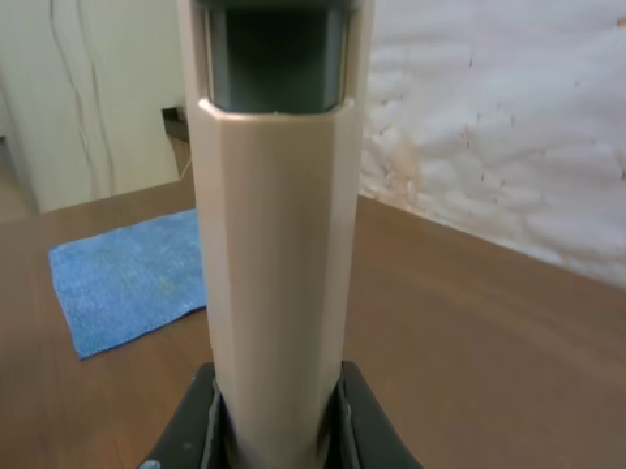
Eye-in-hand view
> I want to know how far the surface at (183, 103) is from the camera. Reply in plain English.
163.6cm from the camera.
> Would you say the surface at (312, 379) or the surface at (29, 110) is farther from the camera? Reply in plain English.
I'd go with the surface at (29, 110).
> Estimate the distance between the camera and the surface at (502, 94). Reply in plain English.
Roughly 51.6cm.
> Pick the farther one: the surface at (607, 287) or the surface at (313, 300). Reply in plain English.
The surface at (607, 287) is deeper.
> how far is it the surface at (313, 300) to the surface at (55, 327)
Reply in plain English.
Straight line: 46.5cm.
